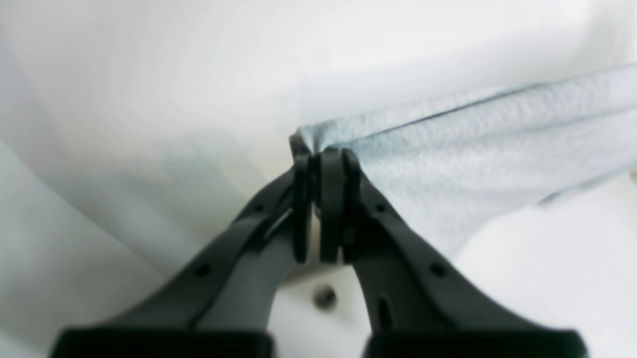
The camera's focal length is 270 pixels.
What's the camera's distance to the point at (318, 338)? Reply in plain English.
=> It's roughly 636 mm from the lens.
